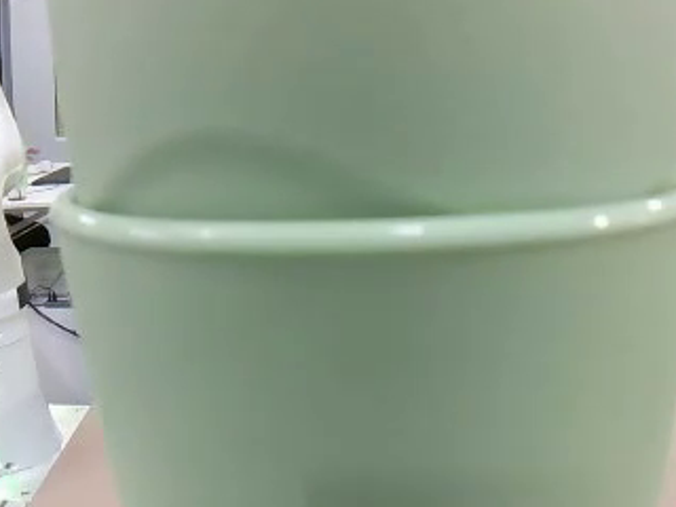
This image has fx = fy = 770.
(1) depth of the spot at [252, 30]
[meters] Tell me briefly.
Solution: 0.057 meters.
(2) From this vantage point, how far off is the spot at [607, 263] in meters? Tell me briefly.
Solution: 0.061 meters, roughly.
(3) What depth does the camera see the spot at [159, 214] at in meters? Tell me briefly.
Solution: About 0.066 meters from the camera.
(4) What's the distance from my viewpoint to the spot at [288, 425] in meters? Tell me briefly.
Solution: The spot at [288, 425] sits about 0.064 meters away.
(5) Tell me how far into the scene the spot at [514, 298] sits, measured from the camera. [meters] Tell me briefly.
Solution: Roughly 0.060 meters from the viewpoint.
